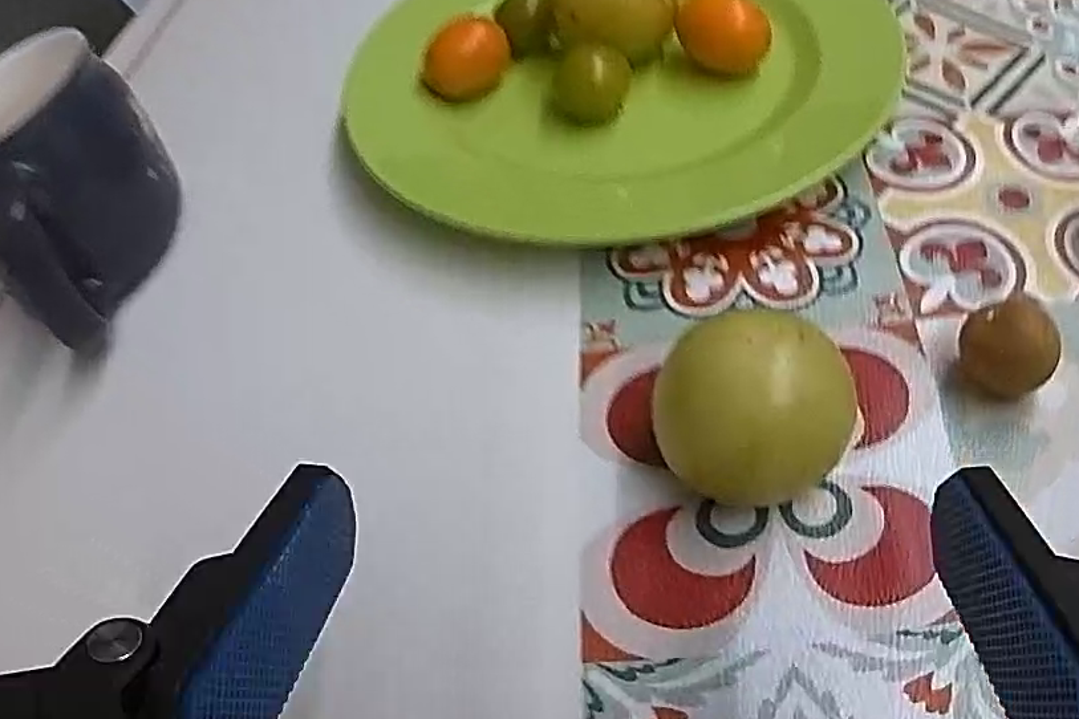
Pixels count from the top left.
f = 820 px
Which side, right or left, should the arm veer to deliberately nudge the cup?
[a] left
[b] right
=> a
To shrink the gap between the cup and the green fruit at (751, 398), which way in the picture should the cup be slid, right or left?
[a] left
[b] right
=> b
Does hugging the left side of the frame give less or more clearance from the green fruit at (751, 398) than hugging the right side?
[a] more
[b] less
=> a
